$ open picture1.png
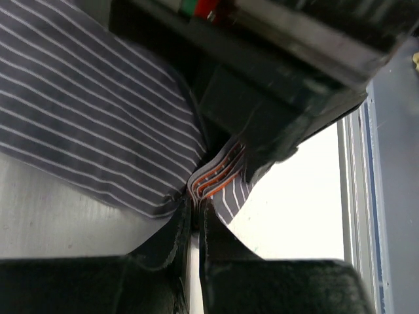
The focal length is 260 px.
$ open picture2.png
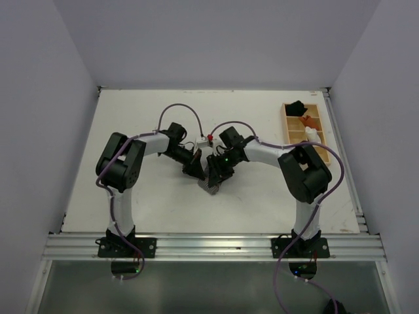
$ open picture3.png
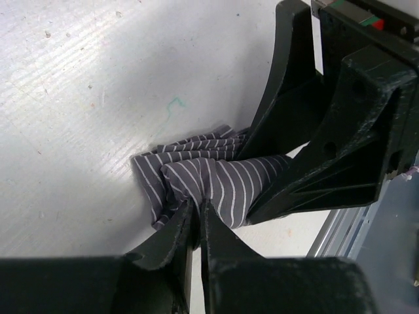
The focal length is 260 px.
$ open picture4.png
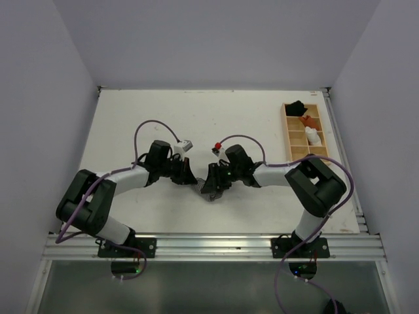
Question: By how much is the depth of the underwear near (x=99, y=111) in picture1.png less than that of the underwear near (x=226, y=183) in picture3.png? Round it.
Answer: 3cm

